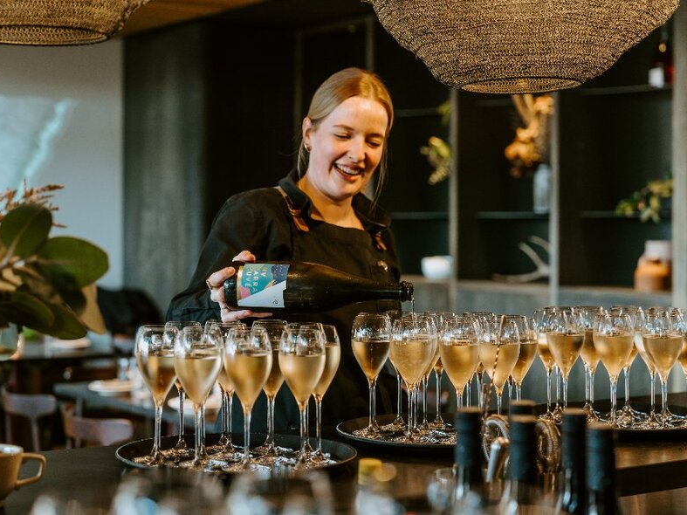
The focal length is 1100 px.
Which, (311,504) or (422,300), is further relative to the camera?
(422,300)

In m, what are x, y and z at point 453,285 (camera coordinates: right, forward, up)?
(0.61, 6.02, -0.16)

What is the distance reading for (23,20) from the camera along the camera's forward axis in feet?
6.51

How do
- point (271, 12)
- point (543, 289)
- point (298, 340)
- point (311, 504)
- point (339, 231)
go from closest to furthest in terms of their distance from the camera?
point (311, 504), point (298, 340), point (339, 231), point (543, 289), point (271, 12)

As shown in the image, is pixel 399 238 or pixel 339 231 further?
pixel 399 238

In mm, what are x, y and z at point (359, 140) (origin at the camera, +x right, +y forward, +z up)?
(38, 2637, 281)

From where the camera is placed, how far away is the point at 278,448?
176 cm

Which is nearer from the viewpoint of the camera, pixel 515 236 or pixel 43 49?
pixel 515 236

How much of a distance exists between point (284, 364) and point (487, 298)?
13.8ft

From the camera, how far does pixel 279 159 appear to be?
7376 mm

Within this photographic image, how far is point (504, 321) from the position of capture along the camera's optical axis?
75.3 inches

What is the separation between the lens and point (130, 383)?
4653 mm

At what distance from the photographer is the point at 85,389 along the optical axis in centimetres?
469

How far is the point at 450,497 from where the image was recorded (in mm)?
946

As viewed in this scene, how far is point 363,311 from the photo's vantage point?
2.61 m

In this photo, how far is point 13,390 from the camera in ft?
19.1

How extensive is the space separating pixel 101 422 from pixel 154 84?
4263 mm

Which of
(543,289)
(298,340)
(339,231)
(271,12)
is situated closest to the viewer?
(298,340)

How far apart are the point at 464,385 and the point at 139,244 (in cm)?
607

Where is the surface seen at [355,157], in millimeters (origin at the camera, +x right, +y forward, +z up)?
(29, 2623, 239)

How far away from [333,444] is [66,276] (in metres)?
0.58

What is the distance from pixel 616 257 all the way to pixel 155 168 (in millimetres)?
3319

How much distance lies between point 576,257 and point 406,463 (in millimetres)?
3963
